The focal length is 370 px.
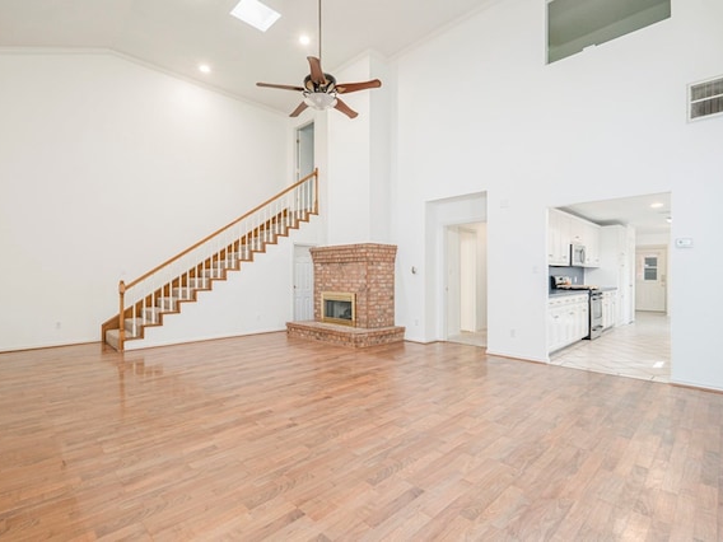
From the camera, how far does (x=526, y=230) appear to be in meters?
5.33

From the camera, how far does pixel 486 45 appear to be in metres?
5.71

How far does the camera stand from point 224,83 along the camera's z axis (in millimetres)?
7801

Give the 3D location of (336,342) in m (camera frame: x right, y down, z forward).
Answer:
(-0.44, 1.23, 6.41)

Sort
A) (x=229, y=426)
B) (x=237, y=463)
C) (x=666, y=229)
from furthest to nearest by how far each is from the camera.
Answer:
(x=666, y=229) > (x=229, y=426) > (x=237, y=463)

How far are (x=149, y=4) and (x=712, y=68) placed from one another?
7.14 m

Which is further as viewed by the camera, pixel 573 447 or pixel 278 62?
pixel 278 62

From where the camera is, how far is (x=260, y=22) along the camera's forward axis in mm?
6029

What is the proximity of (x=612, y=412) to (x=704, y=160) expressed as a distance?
283cm

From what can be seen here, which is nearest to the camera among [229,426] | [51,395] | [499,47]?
[229,426]

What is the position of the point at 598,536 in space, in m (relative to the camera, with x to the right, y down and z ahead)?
(1.09, 1.22, 1.77)

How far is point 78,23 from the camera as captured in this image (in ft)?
18.0

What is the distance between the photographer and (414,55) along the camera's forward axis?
21.9ft

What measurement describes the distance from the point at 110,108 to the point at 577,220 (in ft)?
28.5

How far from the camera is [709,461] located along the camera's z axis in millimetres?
2503

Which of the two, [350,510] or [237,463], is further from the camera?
[237,463]

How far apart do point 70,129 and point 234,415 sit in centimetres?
601

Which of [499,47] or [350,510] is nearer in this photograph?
[350,510]

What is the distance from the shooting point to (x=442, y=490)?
210cm

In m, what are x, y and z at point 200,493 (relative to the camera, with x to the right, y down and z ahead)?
(-0.89, 1.23, 2.03)

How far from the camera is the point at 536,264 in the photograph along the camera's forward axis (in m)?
5.25

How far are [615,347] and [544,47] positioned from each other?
4.67 meters

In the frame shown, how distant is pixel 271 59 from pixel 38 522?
741cm
